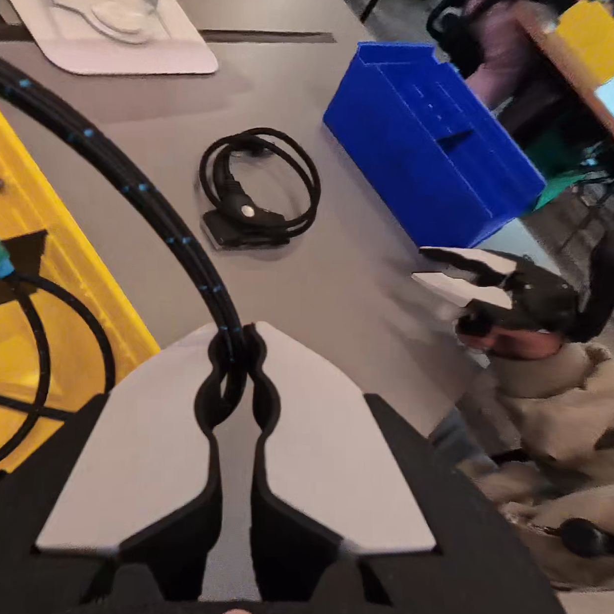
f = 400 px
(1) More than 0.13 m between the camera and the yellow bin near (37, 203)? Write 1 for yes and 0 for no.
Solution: 1
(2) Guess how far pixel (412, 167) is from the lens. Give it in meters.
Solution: 0.573 m
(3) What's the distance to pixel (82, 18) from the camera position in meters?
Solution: 0.458 m
